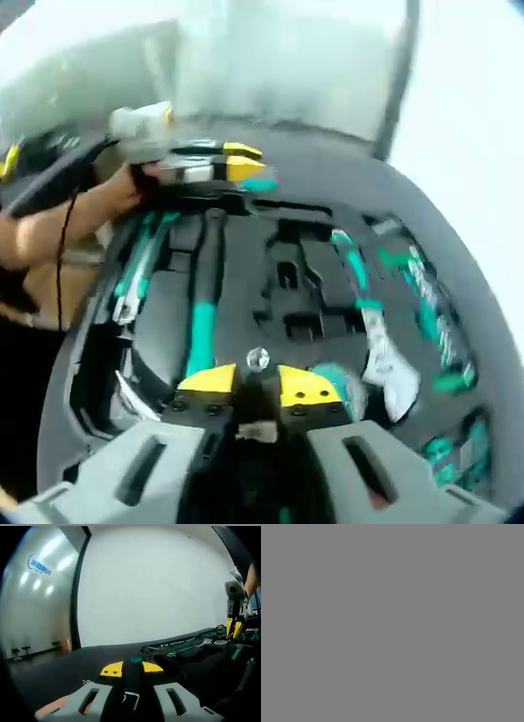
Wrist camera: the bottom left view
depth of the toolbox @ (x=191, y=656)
About 15.3 centimeters.
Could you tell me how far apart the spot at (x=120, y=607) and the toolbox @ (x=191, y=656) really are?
Best guess: 56.2 centimeters.
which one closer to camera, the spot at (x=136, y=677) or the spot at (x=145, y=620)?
Going with the spot at (x=136, y=677).
